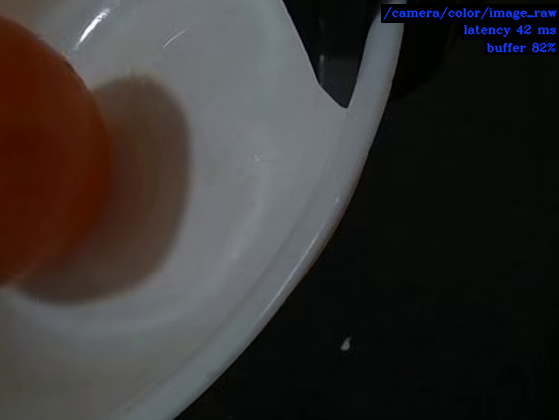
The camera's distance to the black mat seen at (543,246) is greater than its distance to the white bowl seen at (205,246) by 10.8 inches.
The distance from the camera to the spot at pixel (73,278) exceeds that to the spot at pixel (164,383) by 2.5 inches.
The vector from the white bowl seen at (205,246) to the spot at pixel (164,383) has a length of 2.0 inches.
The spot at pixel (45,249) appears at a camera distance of 5.2 inches.
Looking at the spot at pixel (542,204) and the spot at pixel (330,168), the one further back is the spot at pixel (542,204).
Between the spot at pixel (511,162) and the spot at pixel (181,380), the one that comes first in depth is the spot at pixel (181,380).
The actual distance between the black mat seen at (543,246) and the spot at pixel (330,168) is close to 14.9 inches.
